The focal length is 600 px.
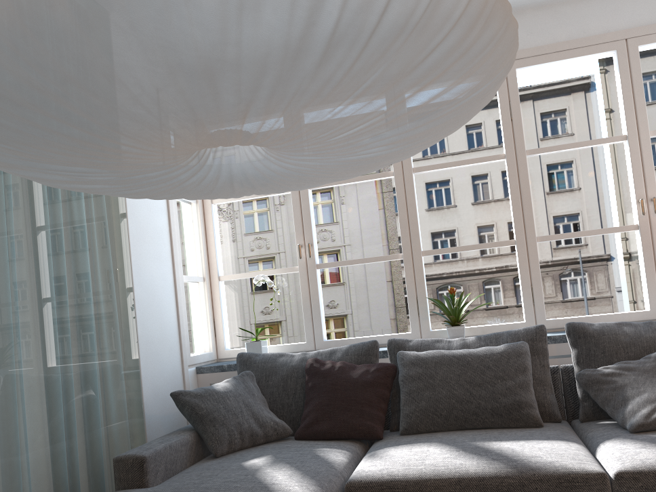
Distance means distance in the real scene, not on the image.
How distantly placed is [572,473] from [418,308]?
1.75 meters

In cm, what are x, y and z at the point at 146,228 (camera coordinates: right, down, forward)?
(-102, -10, 337)

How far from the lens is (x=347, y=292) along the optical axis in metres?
61.2

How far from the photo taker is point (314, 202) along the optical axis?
2478 inches

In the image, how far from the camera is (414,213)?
12.4 feet

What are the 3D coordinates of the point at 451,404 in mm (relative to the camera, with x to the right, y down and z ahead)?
(584, 746, 2781)

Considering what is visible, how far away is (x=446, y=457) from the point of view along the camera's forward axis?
2.33 meters

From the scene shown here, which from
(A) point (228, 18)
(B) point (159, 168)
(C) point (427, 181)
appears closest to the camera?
(A) point (228, 18)

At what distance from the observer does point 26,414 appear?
2292mm

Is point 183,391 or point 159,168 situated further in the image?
point 183,391

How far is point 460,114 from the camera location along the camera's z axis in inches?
59.3

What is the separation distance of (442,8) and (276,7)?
0.31 metres

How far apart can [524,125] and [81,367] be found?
189 feet

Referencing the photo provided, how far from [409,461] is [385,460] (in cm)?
11

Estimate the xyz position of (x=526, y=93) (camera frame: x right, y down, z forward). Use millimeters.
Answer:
(18144, -13890, 55546)

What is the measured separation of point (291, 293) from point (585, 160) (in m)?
31.0

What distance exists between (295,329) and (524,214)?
59.7m

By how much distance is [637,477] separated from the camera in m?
2.00

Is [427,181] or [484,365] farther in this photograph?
[427,181]

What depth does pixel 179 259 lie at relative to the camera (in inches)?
145

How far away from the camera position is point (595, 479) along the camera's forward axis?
2.03 metres

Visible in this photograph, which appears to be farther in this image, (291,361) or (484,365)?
(291,361)

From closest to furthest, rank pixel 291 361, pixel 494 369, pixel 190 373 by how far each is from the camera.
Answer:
pixel 494 369
pixel 291 361
pixel 190 373
